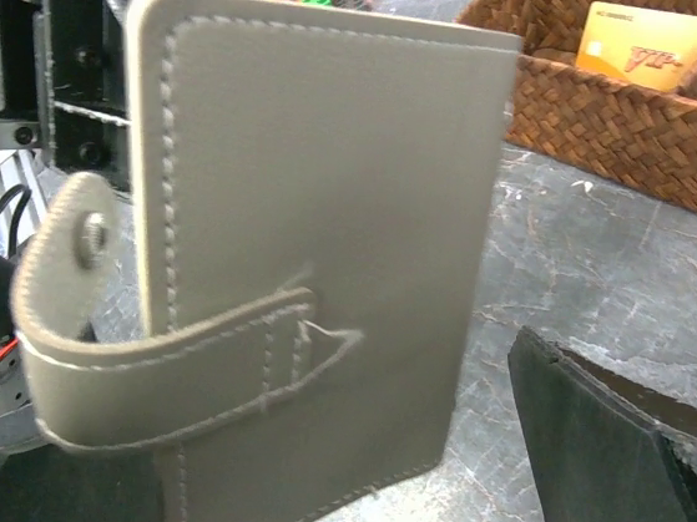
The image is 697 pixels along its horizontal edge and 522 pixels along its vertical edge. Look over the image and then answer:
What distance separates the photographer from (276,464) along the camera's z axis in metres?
0.10

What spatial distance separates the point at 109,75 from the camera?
0.18m

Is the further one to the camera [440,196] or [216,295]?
[440,196]

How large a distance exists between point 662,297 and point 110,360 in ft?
0.94

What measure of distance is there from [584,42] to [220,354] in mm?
371

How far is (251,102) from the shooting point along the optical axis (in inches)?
2.88

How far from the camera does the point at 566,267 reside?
30.9cm

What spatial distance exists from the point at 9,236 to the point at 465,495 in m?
0.50

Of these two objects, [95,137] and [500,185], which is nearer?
[95,137]

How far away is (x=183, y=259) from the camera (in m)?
0.07

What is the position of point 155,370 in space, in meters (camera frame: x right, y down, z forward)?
(-0.025, 0.015, 0.072)

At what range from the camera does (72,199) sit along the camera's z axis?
0.09m

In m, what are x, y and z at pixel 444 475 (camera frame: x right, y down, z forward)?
(0.050, 0.111, 0.273)

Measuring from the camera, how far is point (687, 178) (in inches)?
10.88

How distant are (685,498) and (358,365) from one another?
0.182ft

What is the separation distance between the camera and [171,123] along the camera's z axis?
69 mm

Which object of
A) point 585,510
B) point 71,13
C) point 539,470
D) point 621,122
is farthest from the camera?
point 621,122

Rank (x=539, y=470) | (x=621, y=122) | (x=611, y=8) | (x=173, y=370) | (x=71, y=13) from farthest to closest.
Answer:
(x=611, y=8)
(x=621, y=122)
(x=71, y=13)
(x=539, y=470)
(x=173, y=370)

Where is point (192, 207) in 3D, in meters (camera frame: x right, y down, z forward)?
(-0.021, -0.007, 0.073)

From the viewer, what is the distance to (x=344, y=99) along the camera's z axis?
8.0 cm

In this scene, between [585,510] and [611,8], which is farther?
[611,8]

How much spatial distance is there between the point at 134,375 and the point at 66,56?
0.14m

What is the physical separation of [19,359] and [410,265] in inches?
17.88
